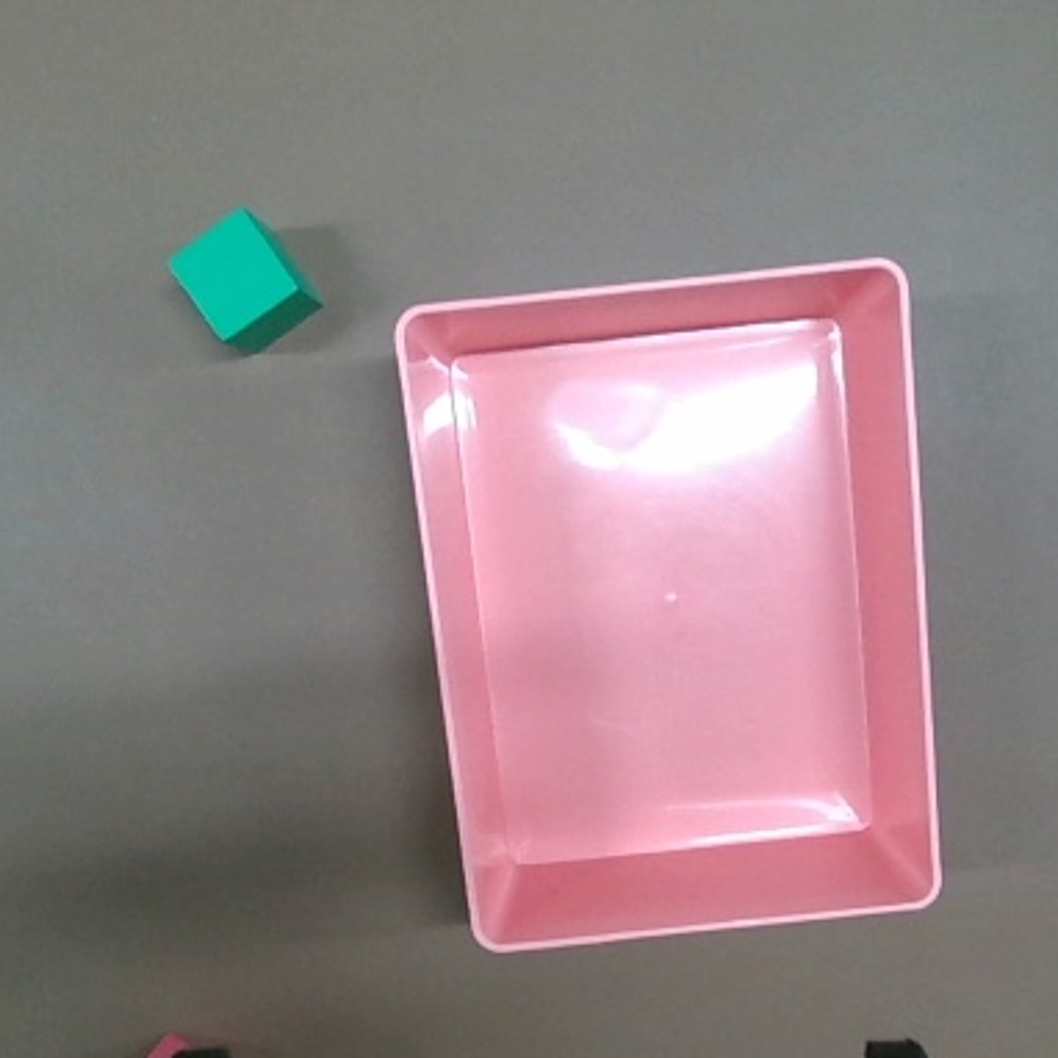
> Set down on a tray, which would leave less free space on it, the green foam cube at column 236, row 275 or the pink bin at column 666, row 469?
the pink bin
> Held at the same distance in front of a wrist camera, which would block less of the view, the pink bin at column 666, row 469 or the green foam cube at column 236, row 275?
the green foam cube
